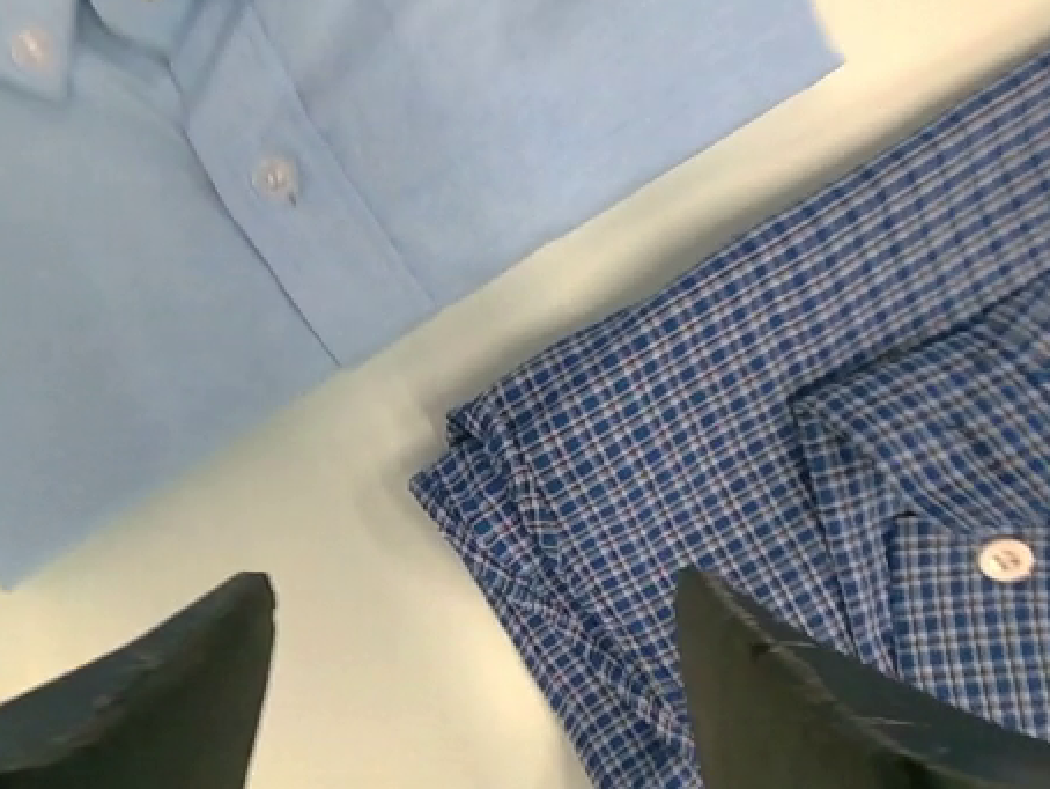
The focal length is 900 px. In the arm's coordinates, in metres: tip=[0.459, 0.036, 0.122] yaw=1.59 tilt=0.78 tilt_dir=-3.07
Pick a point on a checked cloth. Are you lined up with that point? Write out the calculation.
Checked cloth: at (937, 389)
Going straight down, the gripper lands at: (491, 497)
Gap right in the picture ≈ 0.118 m
Gap up in the picture ≈ 0.029 m
Picture right, in the arm's axes = (cos(yaw), sin(yaw)) = (cos(1.59), sin(1.59)) = (-0.019, 1.000)
Picture up, in the arm's axes = (-sin(yaw), cos(yaw)) = (-1.000, -0.019)
Move = gap right · picture right + gap up · picture up = 0.118 · (-0.019, 1.000) + 0.029 · (-1.000, -0.019) = (-0.031, 0.117) m
New position = tip + move = (0.459, 0.036) + (-0.031, 0.117) = (0.428, 0.153) m
Distance to move = √((-0.031)² + 0.117²) = 0.121 m
Lined up (within 0.02 m)? 0.121 ≥ 0.02, so no
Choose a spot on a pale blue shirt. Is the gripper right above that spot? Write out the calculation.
Pale blue shirt: at (200, 158)
Going straight down, the gripper lands at: (491, 497)
Gap right in the picture ≈ -0.071 m
Gap up in the picture ≈ 0.086 m
Picture right, in the arm's axes = (cos(yaw), sin(yaw)) = (cos(1.59), sin(1.59)) = (-0.019, 1.000)
Picture up, in the arm's axes = (-sin(yaw), cos(yaw)) = (-1.000, -0.019)
Move = gap right · picture right + gap up · picture up = -0.071 · (-0.019, 1.000) + 0.086 · (-1.000, -0.019) = (-0.085, -0.073) m
New position = tip + move = (0.459, 0.036) + (-0.085, -0.073) = (0.374, -0.037) m
Distance to move = √((-0.085)² + (-0.073)²) = 0.112 m
Lined up (within 0.02 m)? 0.112 ≥ 0.02, so no
